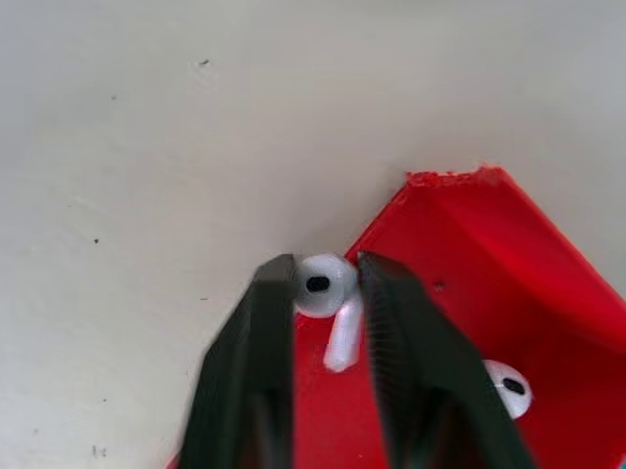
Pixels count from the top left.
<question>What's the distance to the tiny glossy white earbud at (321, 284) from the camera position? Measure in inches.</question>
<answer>3.7 in</answer>
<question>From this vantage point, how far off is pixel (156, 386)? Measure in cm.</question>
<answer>11.3 cm</answer>
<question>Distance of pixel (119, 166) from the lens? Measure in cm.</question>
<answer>10.1 cm</answer>
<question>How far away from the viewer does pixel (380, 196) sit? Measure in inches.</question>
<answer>4.3 in</answer>
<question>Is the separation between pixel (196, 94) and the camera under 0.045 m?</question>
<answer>No</answer>
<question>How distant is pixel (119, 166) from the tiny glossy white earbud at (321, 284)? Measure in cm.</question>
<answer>6.2 cm</answer>
